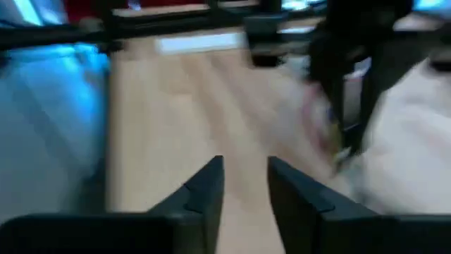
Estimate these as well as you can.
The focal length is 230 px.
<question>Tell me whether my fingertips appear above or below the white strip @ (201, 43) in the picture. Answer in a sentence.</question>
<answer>In the picture, the fingertips are below the white strip @ (201, 43).</answer>
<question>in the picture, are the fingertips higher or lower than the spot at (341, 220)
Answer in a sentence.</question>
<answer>In the picture, the fingertips appear higher than the spot at (341, 220).</answer>
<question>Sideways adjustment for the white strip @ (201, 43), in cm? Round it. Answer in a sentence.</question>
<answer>Laterally, the white strip @ (201, 43) lies away from the gripper tips by 6 cm left.</answer>
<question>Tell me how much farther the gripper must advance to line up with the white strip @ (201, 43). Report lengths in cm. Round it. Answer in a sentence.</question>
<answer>Only counting the approach direction, the white strip @ (201, 43) is forward of the fingertip plane by 37 cm.</answer>
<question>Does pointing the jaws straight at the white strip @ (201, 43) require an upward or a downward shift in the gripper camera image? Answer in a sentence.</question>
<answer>To line up on the white strip @ (201, 43), the camera view shows the gripper should go up.</answer>
